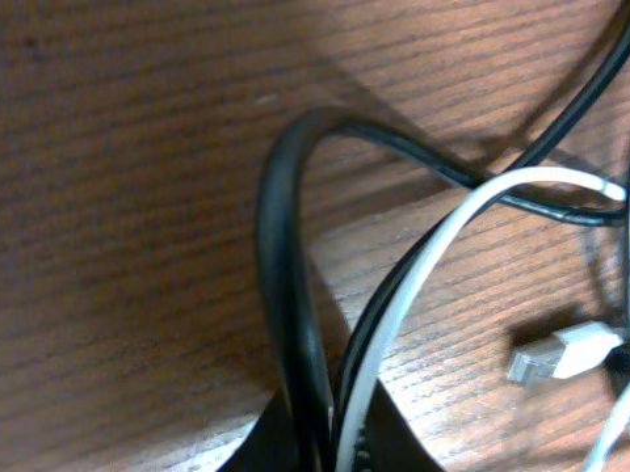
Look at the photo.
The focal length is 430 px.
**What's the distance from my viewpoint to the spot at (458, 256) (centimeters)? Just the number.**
10.1

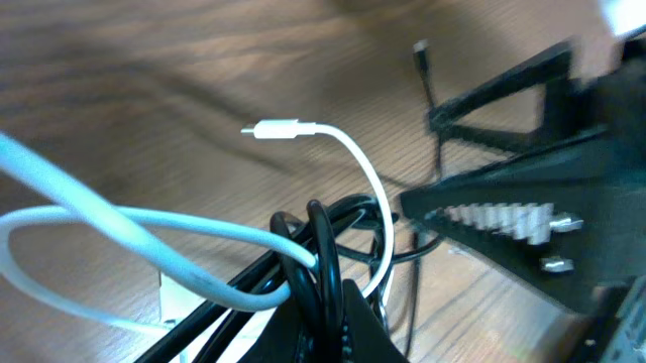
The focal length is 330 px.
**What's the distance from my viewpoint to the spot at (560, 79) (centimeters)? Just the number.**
16.2

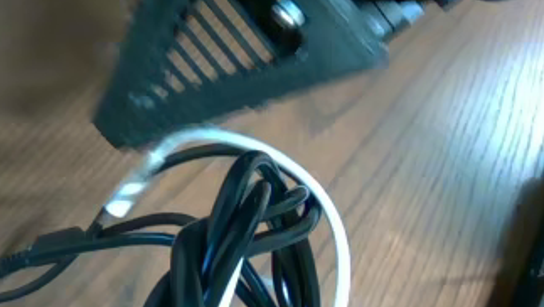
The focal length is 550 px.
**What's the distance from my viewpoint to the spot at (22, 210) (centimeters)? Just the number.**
26.3

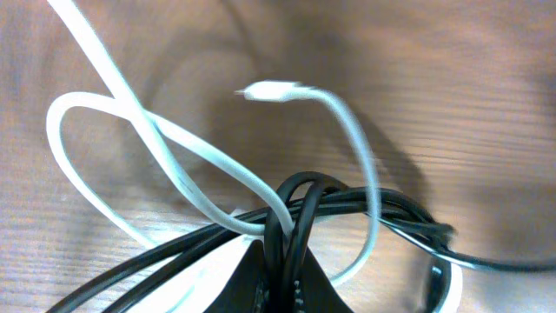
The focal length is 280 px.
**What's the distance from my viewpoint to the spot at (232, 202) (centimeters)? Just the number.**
13.2

